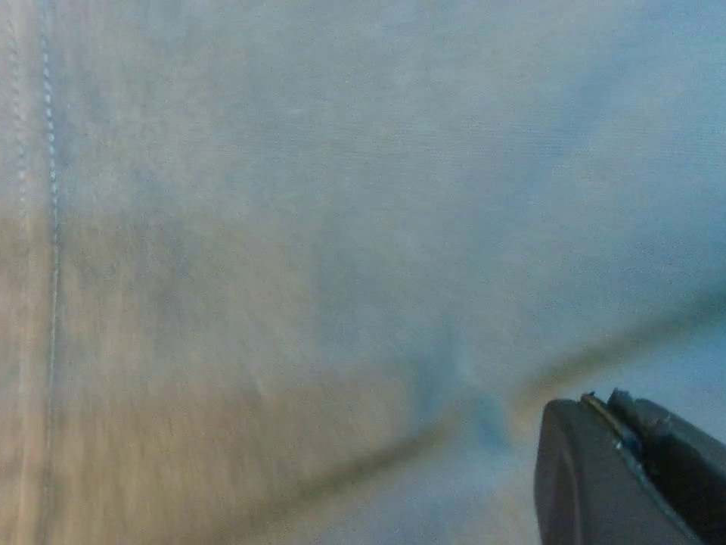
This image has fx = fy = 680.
distance from camera to point (72, 196) ... 15.0 centimeters
point (302, 241) depth from viewpoint ... 16.7 centimeters
point (96, 398) depth (from camera) ... 16.1 centimeters
depth reading for point (341, 383) ... 17.6 centimeters
